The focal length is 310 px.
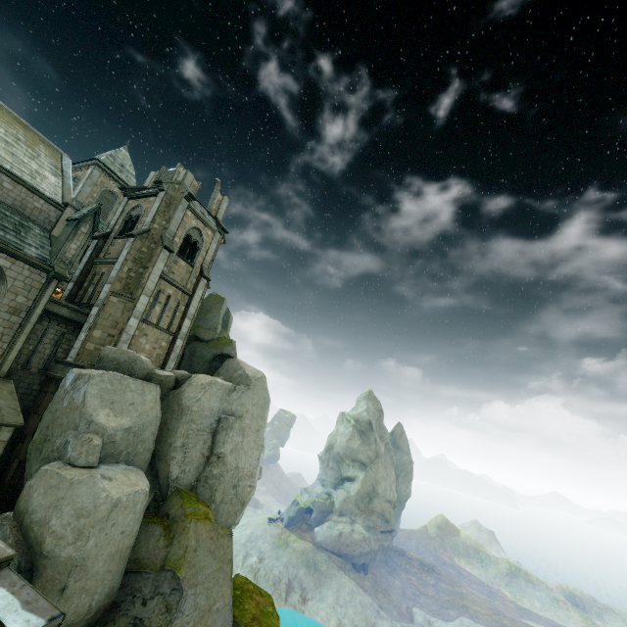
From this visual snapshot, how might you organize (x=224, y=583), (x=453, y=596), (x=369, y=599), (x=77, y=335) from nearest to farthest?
(x=224, y=583), (x=77, y=335), (x=369, y=599), (x=453, y=596)

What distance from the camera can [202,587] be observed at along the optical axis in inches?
589

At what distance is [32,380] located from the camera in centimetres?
1817

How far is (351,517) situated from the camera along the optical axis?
53125mm

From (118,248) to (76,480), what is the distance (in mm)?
15894

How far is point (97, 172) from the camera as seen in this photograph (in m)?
32.8

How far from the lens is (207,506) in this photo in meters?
18.5

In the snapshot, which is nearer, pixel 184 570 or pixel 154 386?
pixel 184 570

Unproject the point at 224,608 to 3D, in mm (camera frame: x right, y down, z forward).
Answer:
(-4328, 14420, 15305)

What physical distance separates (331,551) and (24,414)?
155 feet

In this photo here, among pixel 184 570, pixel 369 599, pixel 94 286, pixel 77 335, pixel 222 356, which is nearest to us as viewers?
pixel 184 570

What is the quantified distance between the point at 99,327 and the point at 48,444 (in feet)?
23.4

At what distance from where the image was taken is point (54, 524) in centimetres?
1220

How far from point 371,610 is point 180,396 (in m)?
44.3

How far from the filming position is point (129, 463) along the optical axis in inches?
647

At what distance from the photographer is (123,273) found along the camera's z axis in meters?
21.2

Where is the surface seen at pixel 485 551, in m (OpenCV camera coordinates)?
(36.78, 50.82, 67.06)

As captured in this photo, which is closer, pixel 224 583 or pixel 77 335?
pixel 224 583

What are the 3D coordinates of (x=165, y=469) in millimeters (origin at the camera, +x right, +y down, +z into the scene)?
(-8648, 9104, 18266)

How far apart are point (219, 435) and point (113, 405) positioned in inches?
268

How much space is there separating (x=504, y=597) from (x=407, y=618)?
2709cm

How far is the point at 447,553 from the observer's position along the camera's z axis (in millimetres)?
65500

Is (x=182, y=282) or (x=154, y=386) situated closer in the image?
(x=154, y=386)
